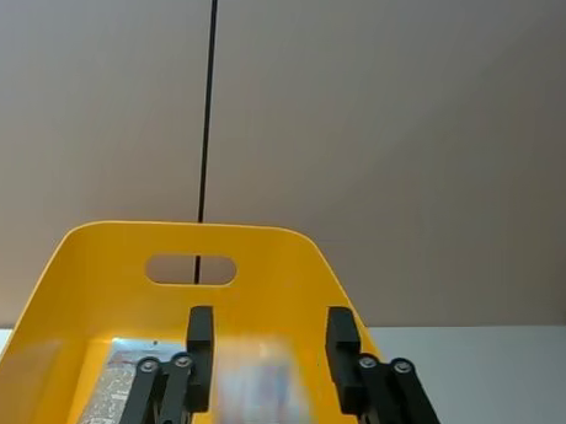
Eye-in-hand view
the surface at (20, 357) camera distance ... 25.4 cm
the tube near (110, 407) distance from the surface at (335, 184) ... 25.6 cm
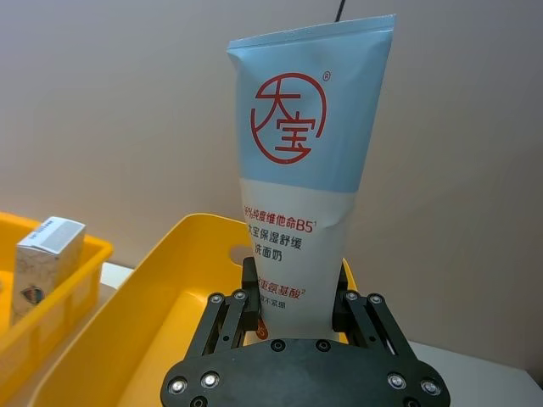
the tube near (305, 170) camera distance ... 13.4 cm
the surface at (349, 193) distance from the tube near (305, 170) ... 2.0 cm
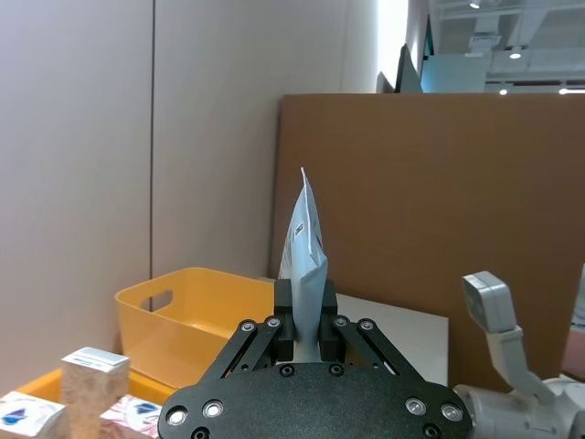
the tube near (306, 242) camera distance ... 16.6 cm
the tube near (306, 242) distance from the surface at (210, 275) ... 55.9 cm
